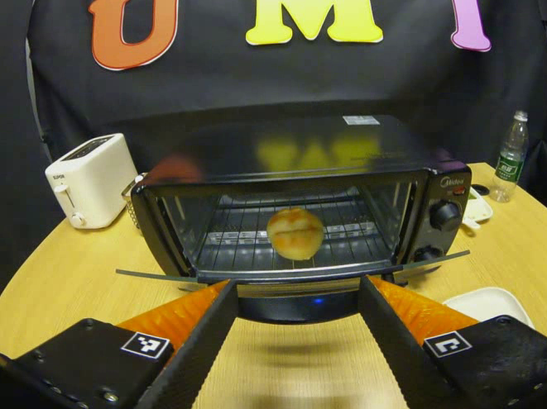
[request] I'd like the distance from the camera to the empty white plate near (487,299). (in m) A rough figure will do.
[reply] I'd estimate 0.24 metres.
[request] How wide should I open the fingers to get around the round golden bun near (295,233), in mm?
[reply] Maybe 67 millimetres.
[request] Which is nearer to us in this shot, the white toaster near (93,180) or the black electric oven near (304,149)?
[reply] It looks like the black electric oven is nearer.
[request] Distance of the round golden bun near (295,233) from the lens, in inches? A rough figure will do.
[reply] Its depth is about 11 inches.
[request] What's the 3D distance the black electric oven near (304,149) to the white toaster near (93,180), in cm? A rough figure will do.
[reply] It comes to 39 centimetres.
